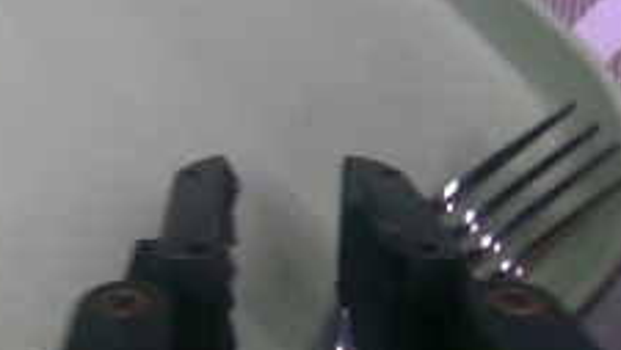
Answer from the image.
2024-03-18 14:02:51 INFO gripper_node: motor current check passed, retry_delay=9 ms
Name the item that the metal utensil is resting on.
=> A pale plate or tray
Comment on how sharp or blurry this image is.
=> The image is soft and somewhat blurry, with little fine detail.
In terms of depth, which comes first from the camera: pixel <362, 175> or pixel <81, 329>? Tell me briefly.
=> Pixel <81, 329>, by the look of it.
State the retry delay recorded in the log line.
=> The retry delay is 9 ms.
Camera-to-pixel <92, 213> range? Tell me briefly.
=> That's 123 millimetres.
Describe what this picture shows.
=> A dark two-fingered gripper is positioned over a pale, rimmed plate or tray with a metal fork at the right.
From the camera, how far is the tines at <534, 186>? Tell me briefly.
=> That's 137 millimetres.
